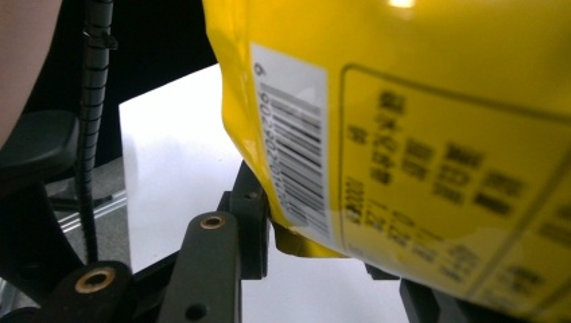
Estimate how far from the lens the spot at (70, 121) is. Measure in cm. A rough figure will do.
About 26 cm.
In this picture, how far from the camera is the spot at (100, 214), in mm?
About 1132 mm.
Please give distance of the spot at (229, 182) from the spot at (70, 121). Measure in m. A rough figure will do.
About 0.16 m.
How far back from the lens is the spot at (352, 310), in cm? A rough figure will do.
About 16 cm.
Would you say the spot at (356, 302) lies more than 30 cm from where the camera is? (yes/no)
No.
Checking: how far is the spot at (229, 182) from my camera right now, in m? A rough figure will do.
About 0.25 m.
